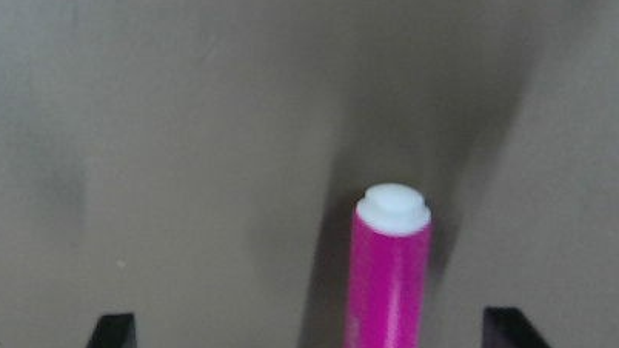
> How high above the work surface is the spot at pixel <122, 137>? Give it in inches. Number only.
0.0
